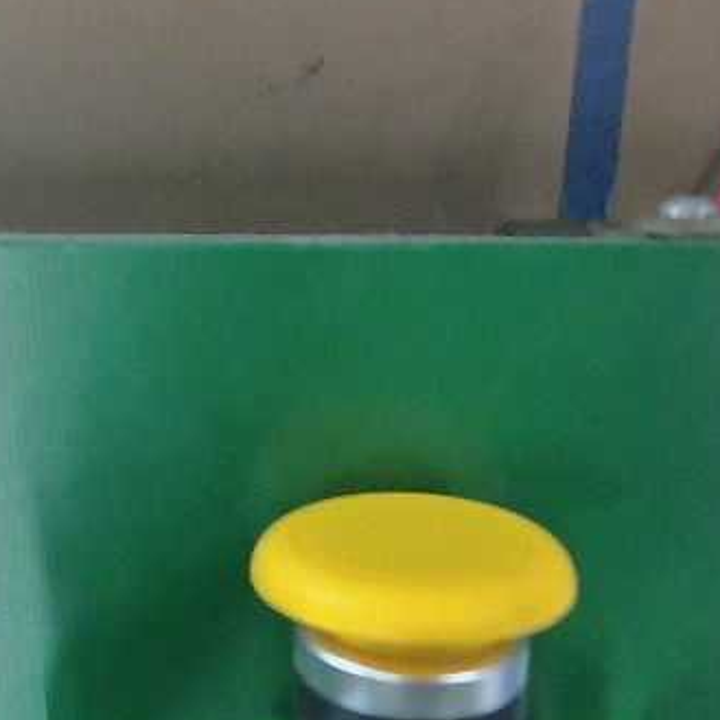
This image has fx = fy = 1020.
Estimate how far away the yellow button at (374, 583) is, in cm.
13.0
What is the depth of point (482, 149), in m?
0.200
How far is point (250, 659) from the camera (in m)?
0.152
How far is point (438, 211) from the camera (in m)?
0.203
